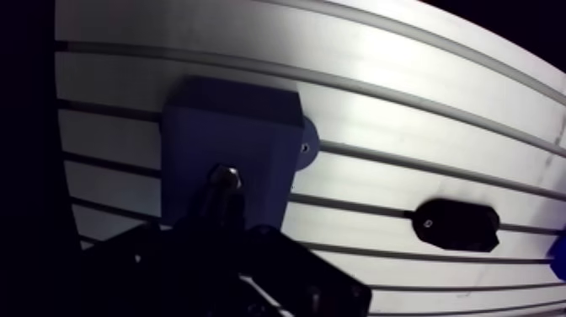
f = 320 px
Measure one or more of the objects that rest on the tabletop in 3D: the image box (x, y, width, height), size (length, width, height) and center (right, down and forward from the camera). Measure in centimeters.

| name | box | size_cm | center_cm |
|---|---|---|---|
| black plastic part | [413, 199, 87, 53] | [9.7, 3.6, 3.9] | [16.6, 6.0, 25.8] |

